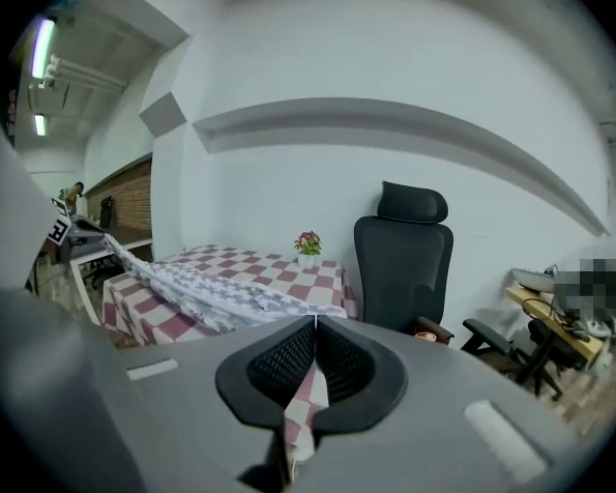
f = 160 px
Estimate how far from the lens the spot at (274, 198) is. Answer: 794 mm.
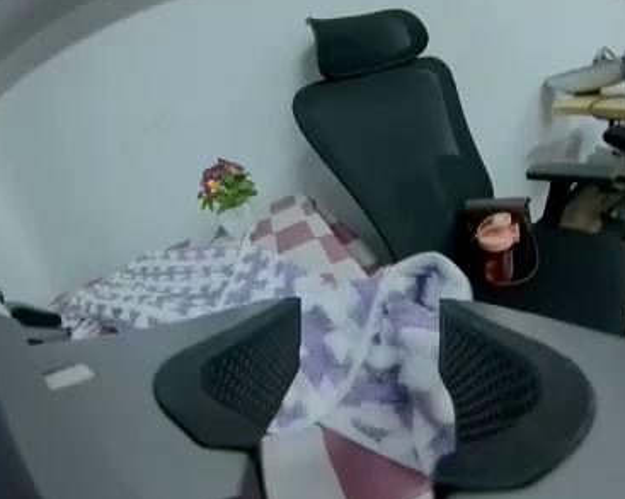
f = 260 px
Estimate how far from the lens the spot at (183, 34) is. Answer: 463 mm.
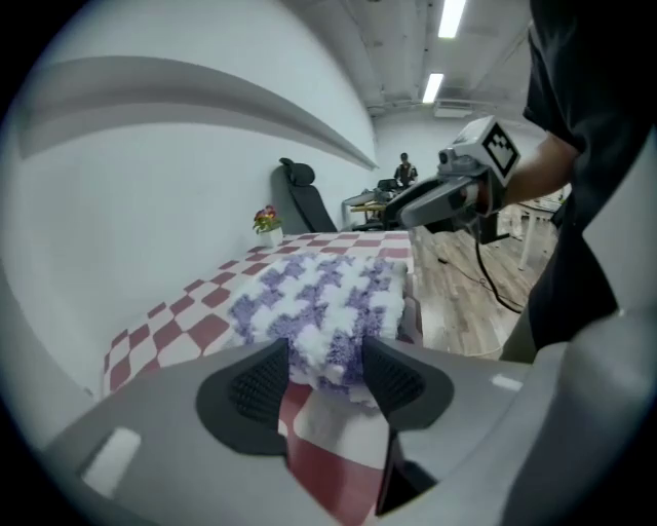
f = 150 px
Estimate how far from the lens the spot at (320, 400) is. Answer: 116 mm.
